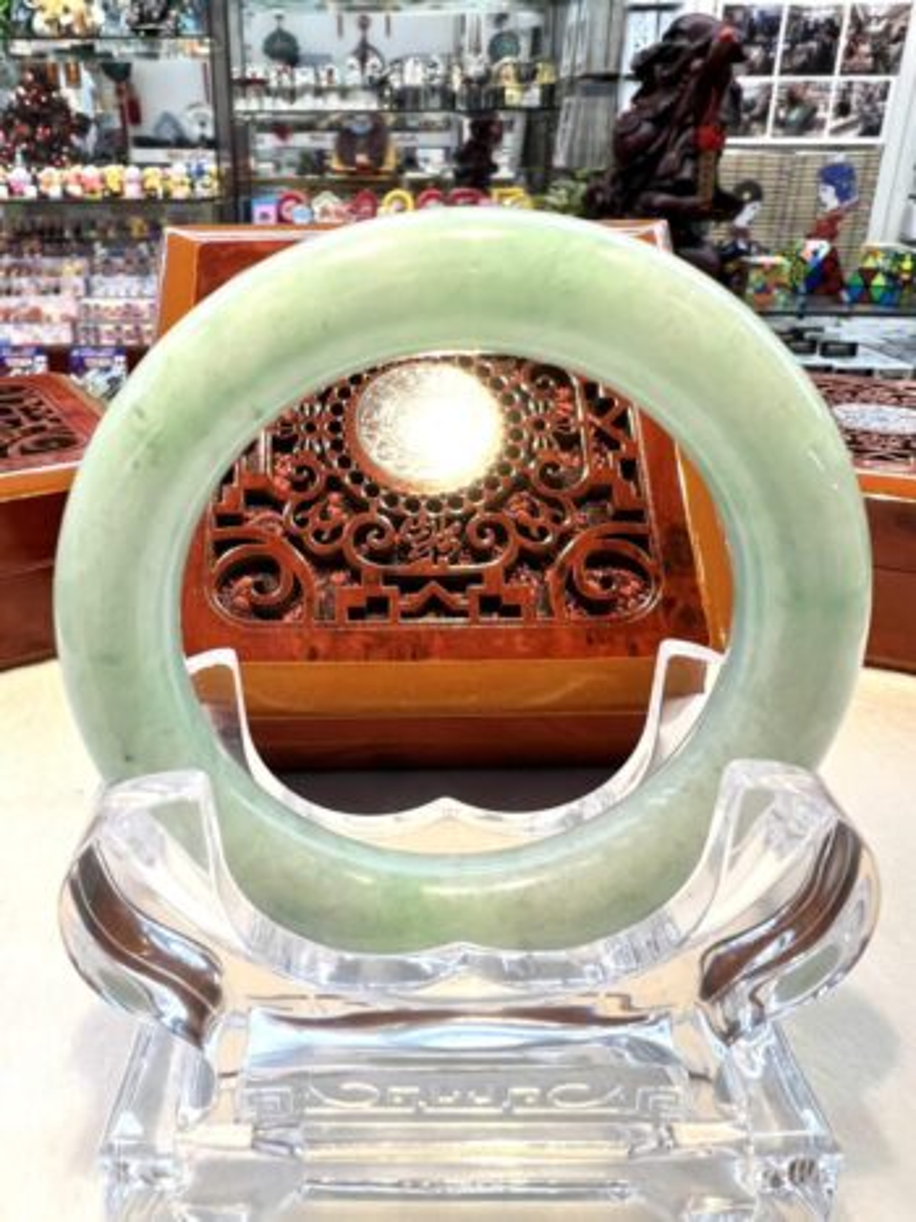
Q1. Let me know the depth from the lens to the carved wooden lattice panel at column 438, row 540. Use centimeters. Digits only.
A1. 24.8

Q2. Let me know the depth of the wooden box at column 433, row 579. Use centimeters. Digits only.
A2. 24.5

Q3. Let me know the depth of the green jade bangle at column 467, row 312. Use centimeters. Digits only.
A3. 17.4

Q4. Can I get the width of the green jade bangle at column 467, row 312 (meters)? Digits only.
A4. 0.081

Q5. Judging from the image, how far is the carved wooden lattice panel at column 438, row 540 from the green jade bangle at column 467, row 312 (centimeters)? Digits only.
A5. 7.7

